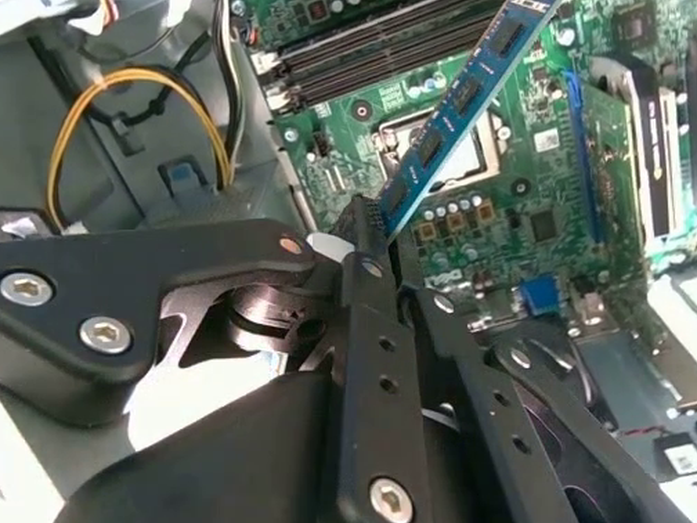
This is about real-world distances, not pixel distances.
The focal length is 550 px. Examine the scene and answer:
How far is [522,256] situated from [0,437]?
1.071 feet

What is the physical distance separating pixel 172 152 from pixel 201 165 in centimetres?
1.9

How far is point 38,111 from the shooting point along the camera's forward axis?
0.281m

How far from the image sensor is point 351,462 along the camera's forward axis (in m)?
0.068

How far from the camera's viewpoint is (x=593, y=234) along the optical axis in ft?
1.113

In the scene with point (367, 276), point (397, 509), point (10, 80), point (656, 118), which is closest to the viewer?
point (397, 509)

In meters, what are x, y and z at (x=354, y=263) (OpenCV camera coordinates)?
(0.001, 0.001, 0.125)

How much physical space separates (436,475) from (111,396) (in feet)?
0.157

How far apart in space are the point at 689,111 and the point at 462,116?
0.216 metres

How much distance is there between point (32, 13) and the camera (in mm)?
155

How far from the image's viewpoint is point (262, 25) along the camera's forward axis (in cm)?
29.2

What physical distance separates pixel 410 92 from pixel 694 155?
0.539 ft

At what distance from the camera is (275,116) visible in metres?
0.314

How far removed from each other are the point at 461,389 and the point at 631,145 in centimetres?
19.5

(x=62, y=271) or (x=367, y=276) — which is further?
(x=367, y=276)

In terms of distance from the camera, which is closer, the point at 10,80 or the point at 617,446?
the point at 617,446

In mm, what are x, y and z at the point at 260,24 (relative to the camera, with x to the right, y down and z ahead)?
(-47, -126, 291)

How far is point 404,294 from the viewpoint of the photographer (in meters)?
0.133

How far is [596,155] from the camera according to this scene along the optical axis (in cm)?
29.2

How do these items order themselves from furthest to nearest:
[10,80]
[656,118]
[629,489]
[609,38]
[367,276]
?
[609,38] → [10,80] → [656,118] → [367,276] → [629,489]

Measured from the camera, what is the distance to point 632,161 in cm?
24.8

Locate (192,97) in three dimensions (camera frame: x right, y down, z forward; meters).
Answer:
(-0.082, -0.086, 0.285)

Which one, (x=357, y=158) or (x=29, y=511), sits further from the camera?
(x=357, y=158)
